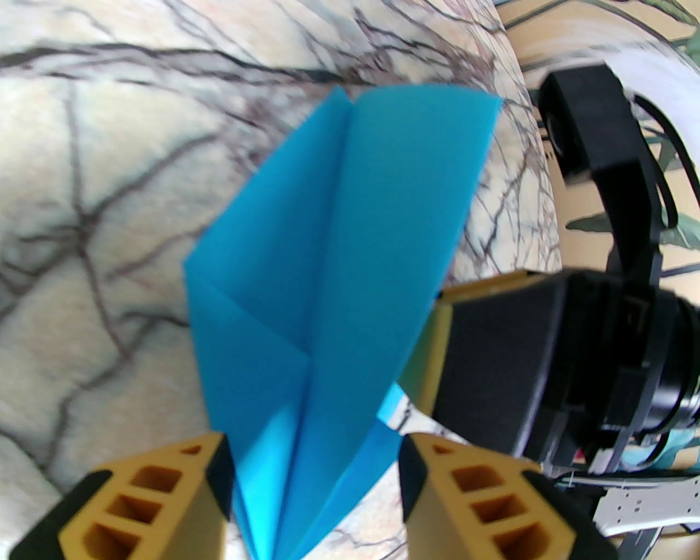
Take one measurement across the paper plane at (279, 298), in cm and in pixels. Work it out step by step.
Physical span ≈ 6.9 cm
Edges: (185, 270), (417, 340)
Span in the image = sqrt((417 - 185)^2 + (340 - 270)^2) = 242 px
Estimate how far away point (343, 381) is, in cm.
11.1
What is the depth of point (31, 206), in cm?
6.9
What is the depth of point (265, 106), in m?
0.12
